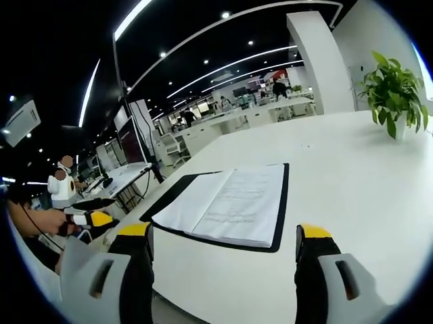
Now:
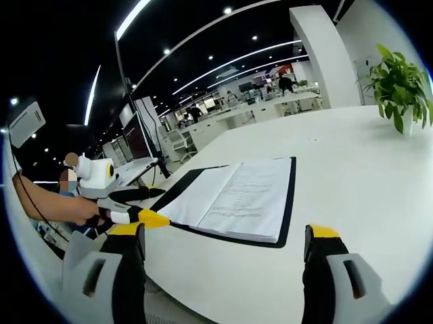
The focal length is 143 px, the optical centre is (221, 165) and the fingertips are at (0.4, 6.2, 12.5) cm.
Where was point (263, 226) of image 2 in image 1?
[257, 232]
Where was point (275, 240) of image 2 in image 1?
[268, 245]
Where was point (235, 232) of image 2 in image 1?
[229, 238]
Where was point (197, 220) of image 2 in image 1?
[191, 226]
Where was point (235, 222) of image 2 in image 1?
[229, 228]
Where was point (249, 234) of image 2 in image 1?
[244, 239]
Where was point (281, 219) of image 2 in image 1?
[274, 224]
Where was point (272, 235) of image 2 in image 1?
[266, 240]
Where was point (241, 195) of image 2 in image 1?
[235, 201]
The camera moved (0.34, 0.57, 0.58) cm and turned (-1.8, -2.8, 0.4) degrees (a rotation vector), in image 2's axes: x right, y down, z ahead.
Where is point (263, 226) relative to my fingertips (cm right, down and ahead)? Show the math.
Same point in image 1: (257, 232)
Lens distortion: small
Without the rotation = (257, 232) rotated by (1.8, 2.8, -0.4) degrees = (264, 227)
Shift in x = 264 - 263 = 1 px, too small to triangulate
Depth by eye ≈ 23.5 cm
Right of the camera ≈ 7.5 cm
Down from the camera ≈ 11.2 cm
Offset = (right, down, depth) - fingertips = (7.5, 11.2, 23.5) - (0.4, 6.2, 12.5) = (7.1, 5.0, 11.0) cm
Would closing now pinch that exact spot? no
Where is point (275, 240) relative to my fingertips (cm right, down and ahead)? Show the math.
Same point in image 1: (268, 245)
Lens distortion: too large to triangulate
Depth by eye ≈ 20.6 cm
Right of the camera ≈ 9.0 cm
Down from the camera ≈ 12.8 cm
Offset = (right, down, depth) - fingertips = (9.0, 12.8, 20.6) - (0.4, 6.2, 12.5) = (8.6, 6.6, 8.1) cm
Would closing now pinch that exact spot? no
